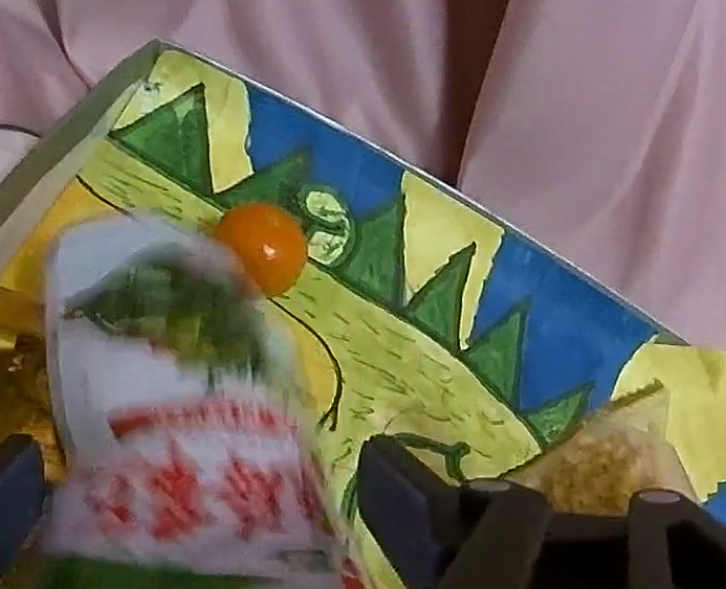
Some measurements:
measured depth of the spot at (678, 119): 412mm
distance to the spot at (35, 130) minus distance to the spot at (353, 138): -58mm
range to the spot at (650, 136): 413mm
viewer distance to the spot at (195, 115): 309mm
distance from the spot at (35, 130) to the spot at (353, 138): 133mm
